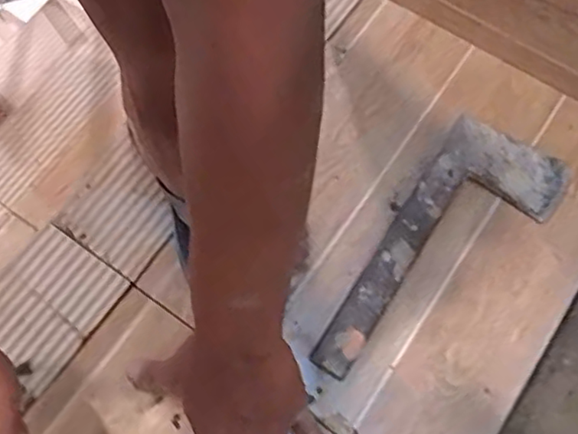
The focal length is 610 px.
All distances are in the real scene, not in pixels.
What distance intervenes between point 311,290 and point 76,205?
22.8 centimetres

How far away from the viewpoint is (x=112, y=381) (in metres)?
0.503

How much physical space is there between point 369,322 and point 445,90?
25.5 centimetres

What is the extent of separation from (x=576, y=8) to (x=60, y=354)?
529 mm

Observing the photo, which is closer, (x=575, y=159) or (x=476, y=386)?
(x=476, y=386)

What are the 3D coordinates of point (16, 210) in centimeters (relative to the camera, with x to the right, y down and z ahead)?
(-36.3, -0.9, 80.2)

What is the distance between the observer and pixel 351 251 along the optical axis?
1.811 feet

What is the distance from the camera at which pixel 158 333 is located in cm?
52.1

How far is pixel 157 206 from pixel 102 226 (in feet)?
0.172

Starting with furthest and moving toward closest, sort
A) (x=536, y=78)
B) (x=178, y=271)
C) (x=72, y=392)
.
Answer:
(x=536, y=78) > (x=178, y=271) > (x=72, y=392)

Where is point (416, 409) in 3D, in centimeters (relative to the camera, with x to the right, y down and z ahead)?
(10.6, 16.0, 51.2)

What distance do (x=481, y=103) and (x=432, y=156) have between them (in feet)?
0.306

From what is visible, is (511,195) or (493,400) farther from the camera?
(511,195)

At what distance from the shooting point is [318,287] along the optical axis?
0.535 metres

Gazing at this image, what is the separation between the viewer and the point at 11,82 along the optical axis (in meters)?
1.115

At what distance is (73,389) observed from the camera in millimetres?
496

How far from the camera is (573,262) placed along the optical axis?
56.0cm

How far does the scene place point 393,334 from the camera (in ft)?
1.722

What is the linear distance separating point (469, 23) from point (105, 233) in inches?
16.10

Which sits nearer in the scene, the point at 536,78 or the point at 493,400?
the point at 493,400

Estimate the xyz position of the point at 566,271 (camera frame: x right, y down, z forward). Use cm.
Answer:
(24.7, 4.8, 55.8)

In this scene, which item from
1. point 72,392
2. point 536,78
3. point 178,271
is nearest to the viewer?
point 72,392

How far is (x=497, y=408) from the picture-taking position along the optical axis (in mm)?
516
